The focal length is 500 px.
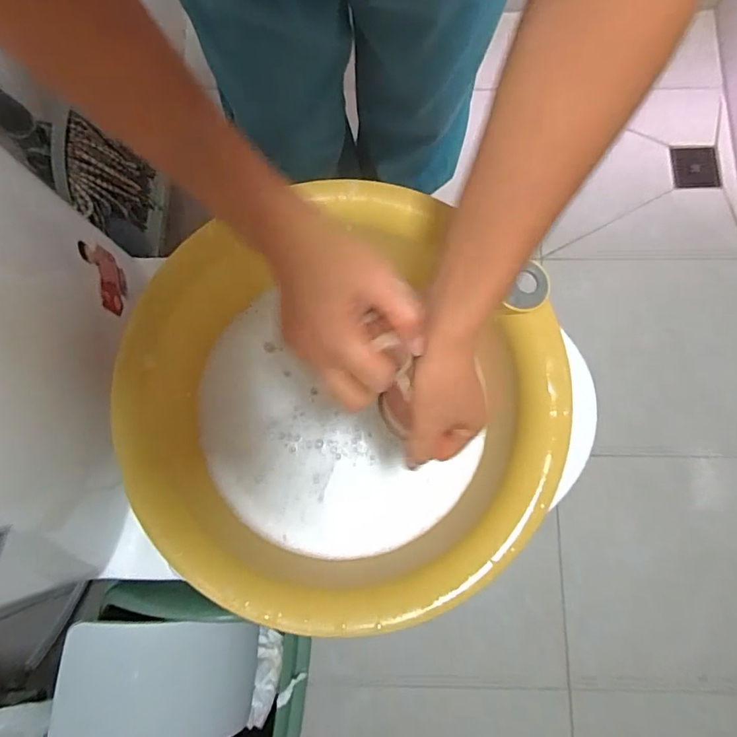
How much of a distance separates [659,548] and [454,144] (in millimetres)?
797

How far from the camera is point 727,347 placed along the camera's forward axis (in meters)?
1.005

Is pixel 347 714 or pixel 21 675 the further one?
pixel 347 714

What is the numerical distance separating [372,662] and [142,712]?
1.522ft

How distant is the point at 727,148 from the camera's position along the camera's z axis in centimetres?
105.3

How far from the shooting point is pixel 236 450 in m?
0.491

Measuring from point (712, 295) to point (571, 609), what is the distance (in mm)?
683

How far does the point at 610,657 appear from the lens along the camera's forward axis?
0.868 meters

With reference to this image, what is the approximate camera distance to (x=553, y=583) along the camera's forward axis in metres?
0.907

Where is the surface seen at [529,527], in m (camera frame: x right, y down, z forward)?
(0.128, 0.126, 0.395)

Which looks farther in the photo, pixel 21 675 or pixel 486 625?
pixel 486 625

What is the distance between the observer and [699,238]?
104.5 cm

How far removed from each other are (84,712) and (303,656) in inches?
9.23

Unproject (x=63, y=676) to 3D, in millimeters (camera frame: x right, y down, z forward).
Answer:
(-311, 315, 508)

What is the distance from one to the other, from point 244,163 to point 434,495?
1.091 feet

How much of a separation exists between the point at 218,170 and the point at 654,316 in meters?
0.977

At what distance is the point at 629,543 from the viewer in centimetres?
91.6

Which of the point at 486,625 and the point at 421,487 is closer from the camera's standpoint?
the point at 421,487

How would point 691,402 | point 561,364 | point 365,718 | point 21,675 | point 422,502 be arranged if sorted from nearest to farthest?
point 561,364
point 422,502
point 21,675
point 365,718
point 691,402

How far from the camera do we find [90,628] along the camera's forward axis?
0.533 m

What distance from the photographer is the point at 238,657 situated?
61.7 cm

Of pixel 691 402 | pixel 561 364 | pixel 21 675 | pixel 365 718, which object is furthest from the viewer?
pixel 691 402

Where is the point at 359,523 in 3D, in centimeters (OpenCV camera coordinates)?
(-0.8, 14.8, 47.4)
